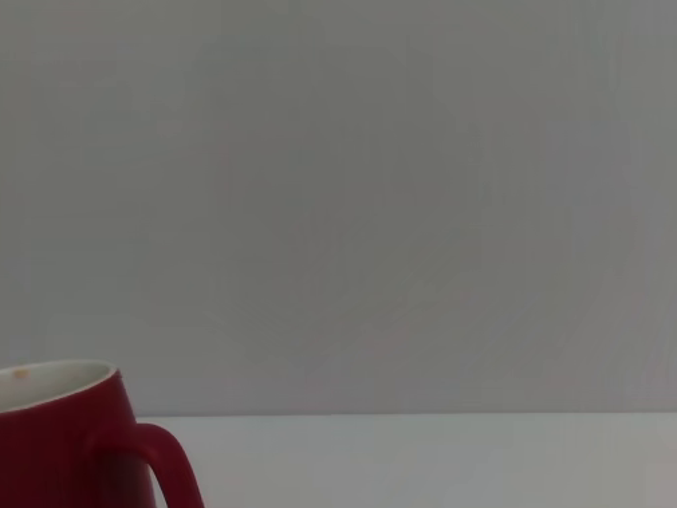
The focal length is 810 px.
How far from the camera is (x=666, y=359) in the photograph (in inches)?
19.26

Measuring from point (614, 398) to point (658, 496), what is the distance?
0.118 m

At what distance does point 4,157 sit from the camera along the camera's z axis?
56.7 cm

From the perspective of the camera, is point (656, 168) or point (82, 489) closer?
point (82, 489)

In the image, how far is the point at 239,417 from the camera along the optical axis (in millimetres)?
565

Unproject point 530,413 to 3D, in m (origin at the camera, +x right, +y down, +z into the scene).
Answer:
(0.123, 0.103, 0.516)

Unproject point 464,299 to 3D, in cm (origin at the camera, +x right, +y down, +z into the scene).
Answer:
(8.0, 2.9, 51.1)

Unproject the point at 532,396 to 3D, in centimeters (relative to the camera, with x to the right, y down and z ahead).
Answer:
(12.5, 9.1, 51.4)

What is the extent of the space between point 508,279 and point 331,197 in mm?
123

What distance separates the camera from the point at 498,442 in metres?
0.471

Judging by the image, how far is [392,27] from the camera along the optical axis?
19.09 inches

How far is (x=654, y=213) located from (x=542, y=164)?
0.237 feet

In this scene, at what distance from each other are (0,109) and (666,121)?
0.424 meters

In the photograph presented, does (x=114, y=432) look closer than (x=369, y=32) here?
Yes

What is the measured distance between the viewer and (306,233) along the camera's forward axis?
525mm

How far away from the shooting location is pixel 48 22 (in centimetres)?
53.8

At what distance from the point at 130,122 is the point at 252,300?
0.139m

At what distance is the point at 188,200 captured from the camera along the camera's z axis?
539 mm

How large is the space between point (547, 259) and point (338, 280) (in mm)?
134

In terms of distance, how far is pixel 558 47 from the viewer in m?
0.467

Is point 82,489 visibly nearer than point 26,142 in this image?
Yes
